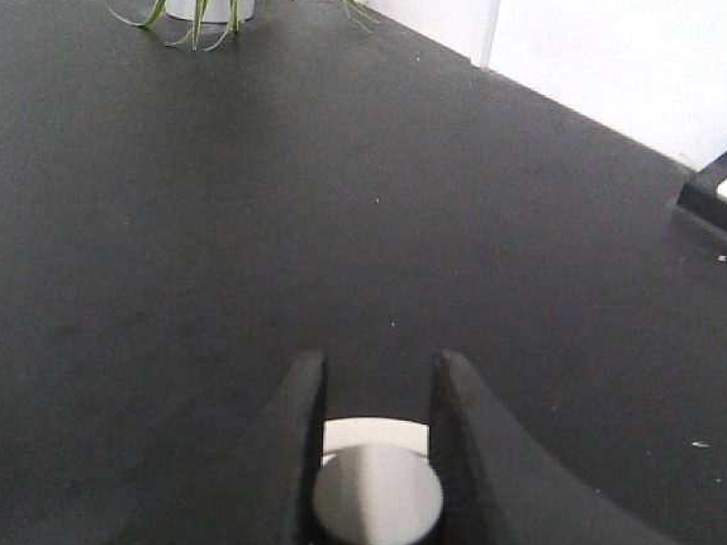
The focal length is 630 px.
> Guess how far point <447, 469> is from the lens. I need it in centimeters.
9.9 cm.
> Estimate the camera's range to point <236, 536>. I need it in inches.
2.8 in.
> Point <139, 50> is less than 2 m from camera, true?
Yes.
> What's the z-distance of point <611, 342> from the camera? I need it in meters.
0.386 m.
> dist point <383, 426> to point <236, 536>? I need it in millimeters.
105 mm.
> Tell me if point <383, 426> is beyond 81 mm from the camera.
Yes.
